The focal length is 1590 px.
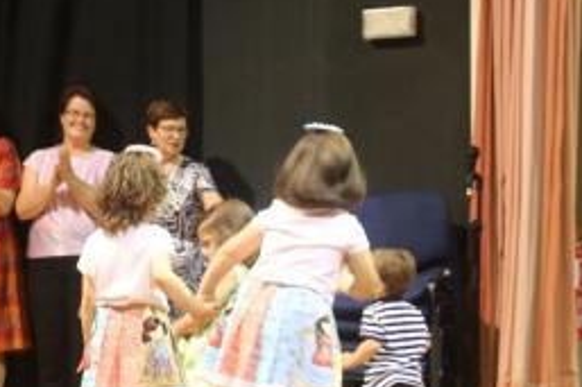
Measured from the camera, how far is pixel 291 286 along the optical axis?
3.93 m

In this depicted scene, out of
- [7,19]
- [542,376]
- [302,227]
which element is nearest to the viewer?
[302,227]

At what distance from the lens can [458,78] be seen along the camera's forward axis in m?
6.42

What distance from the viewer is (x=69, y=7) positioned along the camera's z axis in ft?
22.8

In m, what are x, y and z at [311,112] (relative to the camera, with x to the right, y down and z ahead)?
(0.08, -0.34, 6.68)

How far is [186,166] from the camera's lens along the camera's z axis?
6.54m

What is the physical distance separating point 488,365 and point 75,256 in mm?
1765

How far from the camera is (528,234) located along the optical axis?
5.95 metres

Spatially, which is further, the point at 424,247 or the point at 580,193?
the point at 580,193

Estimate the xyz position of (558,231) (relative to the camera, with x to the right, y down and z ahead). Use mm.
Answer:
(986, 143, 5929)

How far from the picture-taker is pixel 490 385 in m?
6.07

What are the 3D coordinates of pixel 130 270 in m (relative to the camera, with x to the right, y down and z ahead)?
(-0.44, 0.21, 4.35)

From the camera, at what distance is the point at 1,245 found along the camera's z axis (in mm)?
6638

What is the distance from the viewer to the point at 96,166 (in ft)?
21.5

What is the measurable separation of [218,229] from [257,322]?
0.63m

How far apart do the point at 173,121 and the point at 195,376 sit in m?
1.87

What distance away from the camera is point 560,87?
5962 mm

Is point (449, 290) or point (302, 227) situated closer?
point (302, 227)

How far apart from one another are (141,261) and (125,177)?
0.24m

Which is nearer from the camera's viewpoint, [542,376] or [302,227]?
[302,227]

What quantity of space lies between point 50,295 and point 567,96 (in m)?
2.26

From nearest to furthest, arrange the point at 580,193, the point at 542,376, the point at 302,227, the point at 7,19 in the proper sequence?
the point at 302,227
the point at 542,376
the point at 7,19
the point at 580,193

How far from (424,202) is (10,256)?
178 centimetres
